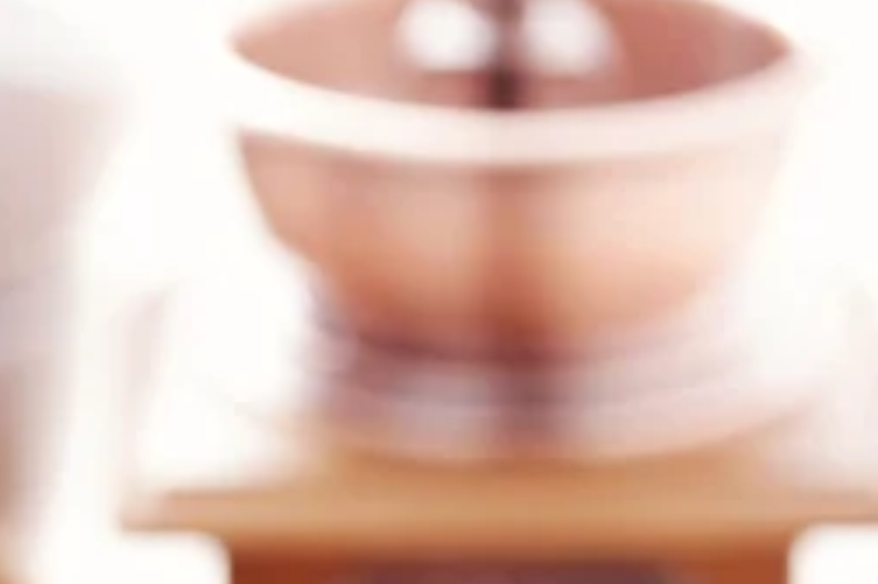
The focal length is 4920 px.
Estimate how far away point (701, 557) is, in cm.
77.6
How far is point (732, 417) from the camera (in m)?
0.78
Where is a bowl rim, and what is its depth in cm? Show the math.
Position in the image: (505, 127)
Edge pixels: (225, 99), (799, 99)
Apparent size = 799 - 225 = 574 px
Physical size: about 8.8 cm
Depth = focal length * physical size / apparent size = 4920 * 8.8 / 574 = 75.4 cm
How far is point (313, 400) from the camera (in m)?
0.79
